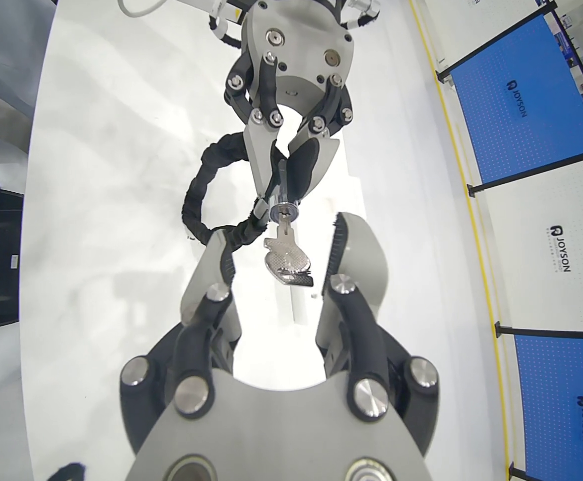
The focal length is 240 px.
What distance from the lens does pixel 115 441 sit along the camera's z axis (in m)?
0.301

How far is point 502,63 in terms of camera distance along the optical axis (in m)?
2.162

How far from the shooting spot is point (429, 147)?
2.214 m

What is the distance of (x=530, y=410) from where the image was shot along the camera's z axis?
2.110 metres

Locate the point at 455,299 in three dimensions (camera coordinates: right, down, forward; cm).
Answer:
(140.3, 50.5, 200.0)

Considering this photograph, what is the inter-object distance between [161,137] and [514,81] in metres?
3.320

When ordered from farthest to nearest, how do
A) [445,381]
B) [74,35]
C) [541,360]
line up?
1. [541,360]
2. [445,381]
3. [74,35]

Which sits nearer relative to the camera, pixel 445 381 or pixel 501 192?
pixel 445 381

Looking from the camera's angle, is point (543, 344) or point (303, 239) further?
point (543, 344)

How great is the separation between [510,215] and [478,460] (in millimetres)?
2320

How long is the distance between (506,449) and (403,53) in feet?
13.667

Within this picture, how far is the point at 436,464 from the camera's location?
1.527 meters

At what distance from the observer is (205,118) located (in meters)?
0.431

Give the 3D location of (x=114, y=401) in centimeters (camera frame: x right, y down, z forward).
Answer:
(-23.9, 21.7, 30.9)

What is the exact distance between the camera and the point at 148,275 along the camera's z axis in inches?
13.92

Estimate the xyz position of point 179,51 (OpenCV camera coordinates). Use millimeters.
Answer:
(-215, -361, 421)

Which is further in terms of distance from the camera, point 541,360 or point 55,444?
point 541,360

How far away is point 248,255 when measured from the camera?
44.1 centimetres

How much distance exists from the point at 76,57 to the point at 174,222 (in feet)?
0.984

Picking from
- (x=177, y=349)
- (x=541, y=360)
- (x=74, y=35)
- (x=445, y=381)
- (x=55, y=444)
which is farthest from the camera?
(x=541, y=360)

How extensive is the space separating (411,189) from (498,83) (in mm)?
1730

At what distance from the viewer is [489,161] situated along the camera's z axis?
96.03 inches
